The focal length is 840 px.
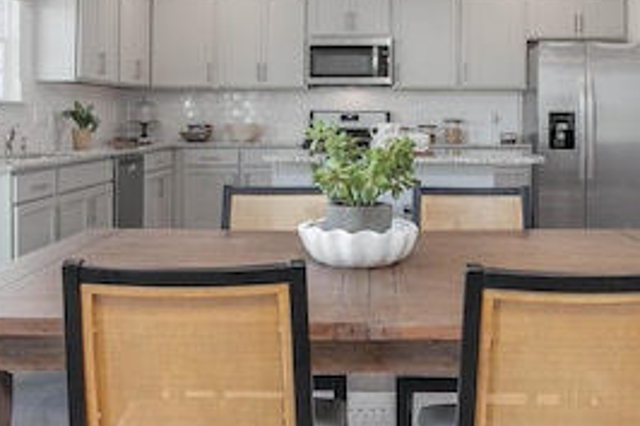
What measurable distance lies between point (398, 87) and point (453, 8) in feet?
2.58

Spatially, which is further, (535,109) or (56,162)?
(535,109)

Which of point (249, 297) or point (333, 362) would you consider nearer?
point (249, 297)

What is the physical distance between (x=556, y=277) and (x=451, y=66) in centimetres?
578

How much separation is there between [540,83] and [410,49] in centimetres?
112

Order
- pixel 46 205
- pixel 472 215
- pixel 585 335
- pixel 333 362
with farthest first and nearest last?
1. pixel 46 205
2. pixel 472 215
3. pixel 333 362
4. pixel 585 335

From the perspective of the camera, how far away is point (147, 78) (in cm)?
712

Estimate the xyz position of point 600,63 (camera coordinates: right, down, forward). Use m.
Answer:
(2.15, -1.14, 6.29)

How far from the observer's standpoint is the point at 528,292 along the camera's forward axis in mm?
1289

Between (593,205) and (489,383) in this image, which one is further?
(593,205)

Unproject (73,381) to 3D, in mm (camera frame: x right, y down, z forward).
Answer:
(-395, 272, 1403)

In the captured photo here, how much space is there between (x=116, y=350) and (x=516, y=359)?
0.64 meters

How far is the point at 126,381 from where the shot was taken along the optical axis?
55.6 inches

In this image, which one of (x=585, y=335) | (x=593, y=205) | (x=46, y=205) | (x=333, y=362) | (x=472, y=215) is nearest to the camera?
(x=585, y=335)

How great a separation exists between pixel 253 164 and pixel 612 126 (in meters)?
2.86

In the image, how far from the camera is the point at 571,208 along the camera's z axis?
252 inches

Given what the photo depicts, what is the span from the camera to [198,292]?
1.34 m

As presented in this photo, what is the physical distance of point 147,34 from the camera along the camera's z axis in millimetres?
7084

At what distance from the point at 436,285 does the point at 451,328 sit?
34 cm

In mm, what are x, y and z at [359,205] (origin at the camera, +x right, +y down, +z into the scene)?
(101, -18, 2061)

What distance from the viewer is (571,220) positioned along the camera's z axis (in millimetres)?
6435

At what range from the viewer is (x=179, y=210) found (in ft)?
23.2

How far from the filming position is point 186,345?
1.38 m
